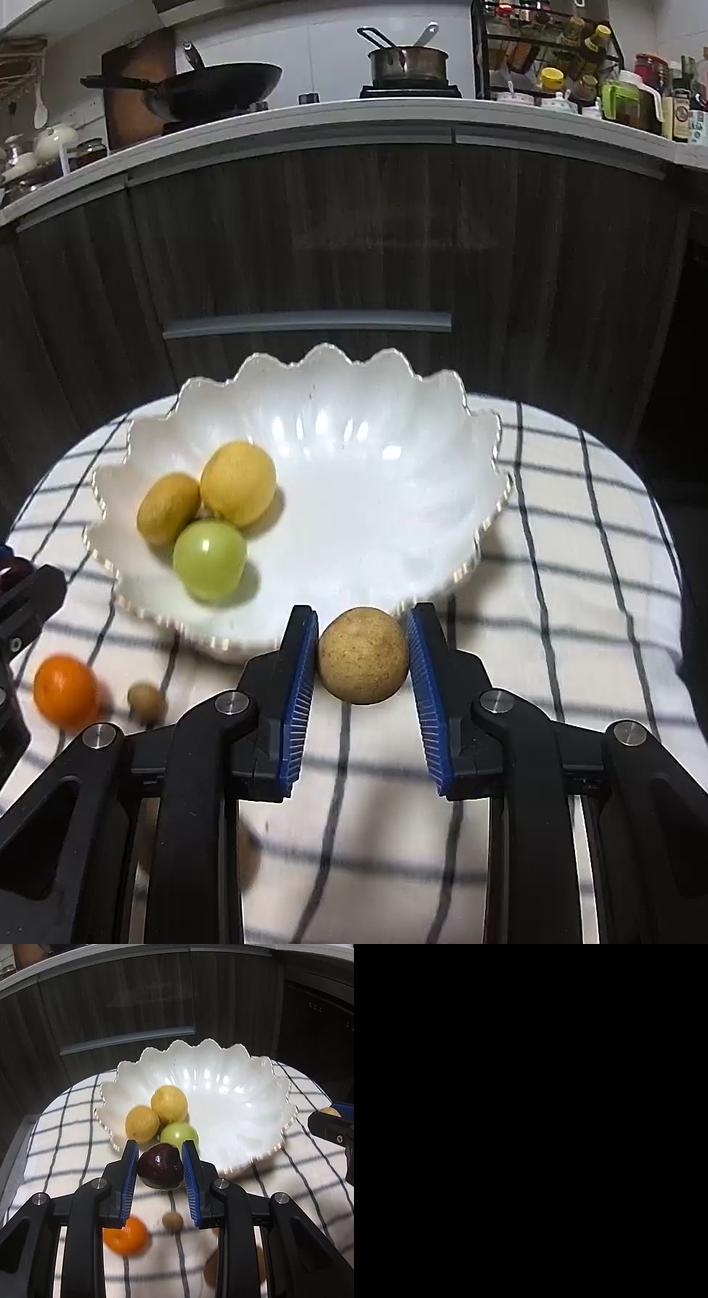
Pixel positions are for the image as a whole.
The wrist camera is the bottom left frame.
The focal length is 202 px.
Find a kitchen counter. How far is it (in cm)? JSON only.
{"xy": [149, 946], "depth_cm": 57.4}
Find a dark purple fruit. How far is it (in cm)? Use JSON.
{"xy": [160, 1166], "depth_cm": 10.3}
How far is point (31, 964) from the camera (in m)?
0.921
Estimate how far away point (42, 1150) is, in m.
0.293
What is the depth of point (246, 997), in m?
0.706
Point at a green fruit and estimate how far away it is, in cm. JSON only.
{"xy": [179, 1135], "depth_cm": 23.5}
